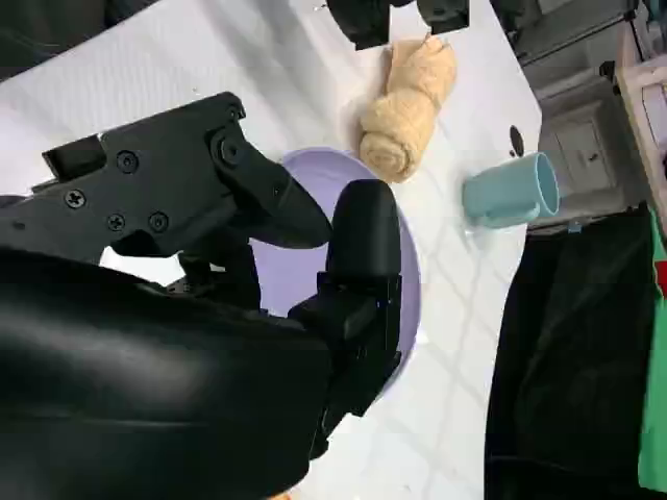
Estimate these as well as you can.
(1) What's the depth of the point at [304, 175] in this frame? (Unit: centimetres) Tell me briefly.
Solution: About 31 cm.
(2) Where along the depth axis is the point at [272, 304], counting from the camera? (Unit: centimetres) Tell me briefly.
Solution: About 27 cm.
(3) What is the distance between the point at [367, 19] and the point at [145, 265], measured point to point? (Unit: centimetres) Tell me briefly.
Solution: ~21 cm
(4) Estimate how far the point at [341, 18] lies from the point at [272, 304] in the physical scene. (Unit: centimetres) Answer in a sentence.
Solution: That's roughly 20 cm.
